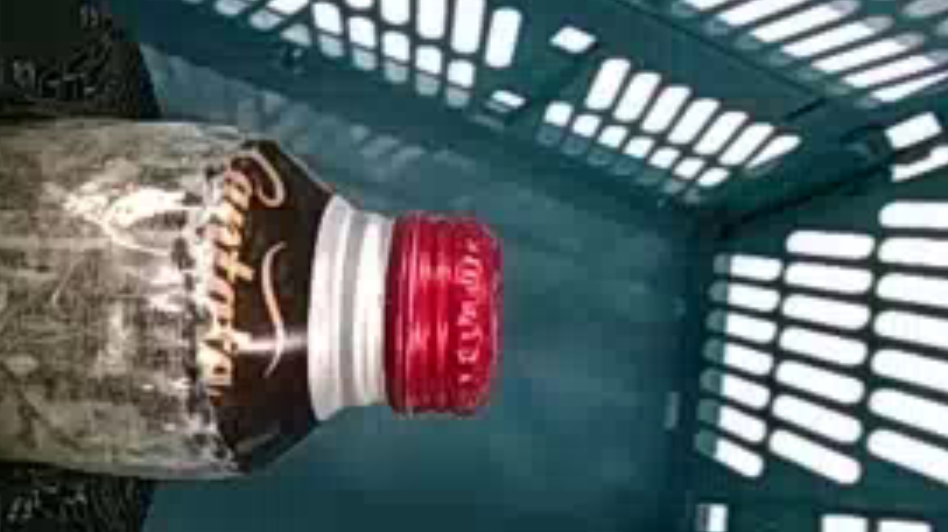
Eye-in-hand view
**Question:** I'm wondering whether the red cap at (446,285) is less wide than 0.37 inches.
**Answer:** nope

**Question:** camera to the red-capped bottle at (106,302) distance pls
A rough figure will do.
**Answer:** about 5 inches

